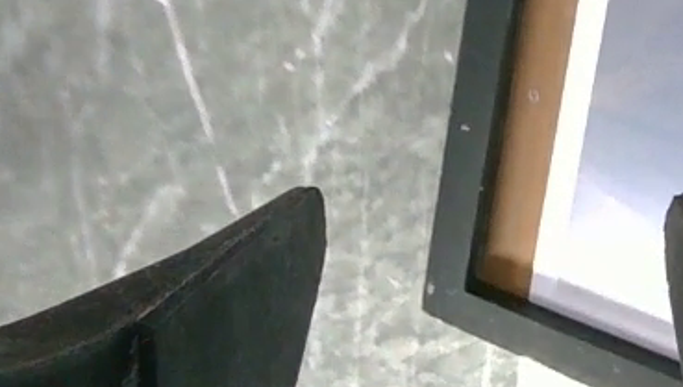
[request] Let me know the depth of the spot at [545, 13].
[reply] 0.316 meters
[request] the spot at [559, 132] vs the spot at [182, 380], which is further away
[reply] the spot at [559, 132]
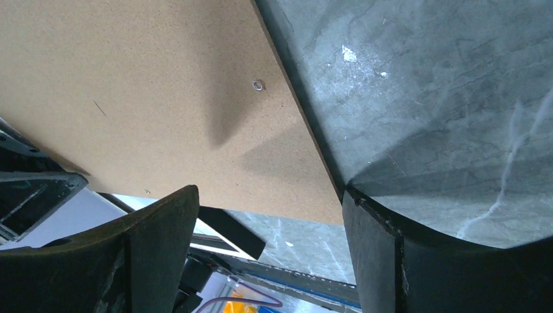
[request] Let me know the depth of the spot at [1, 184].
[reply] 0.263 meters
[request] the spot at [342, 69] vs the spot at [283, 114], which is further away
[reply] the spot at [283, 114]
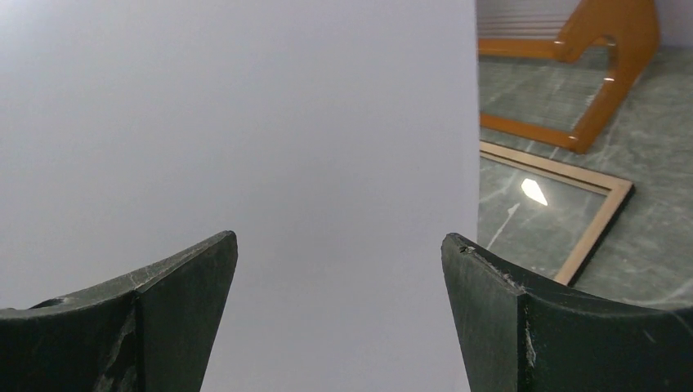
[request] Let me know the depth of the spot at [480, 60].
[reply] 0.696 meters
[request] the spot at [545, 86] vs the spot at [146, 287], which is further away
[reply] the spot at [545, 86]
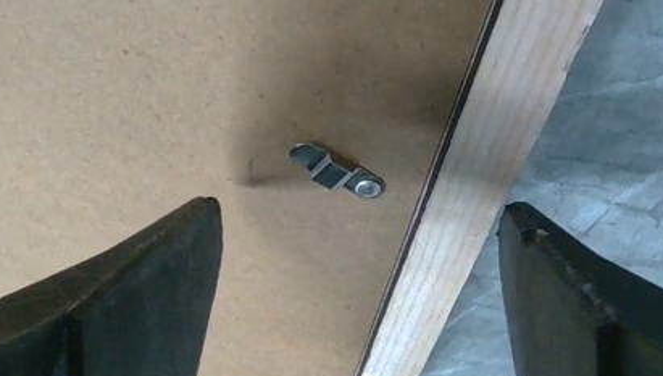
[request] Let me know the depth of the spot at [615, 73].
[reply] 0.134 meters
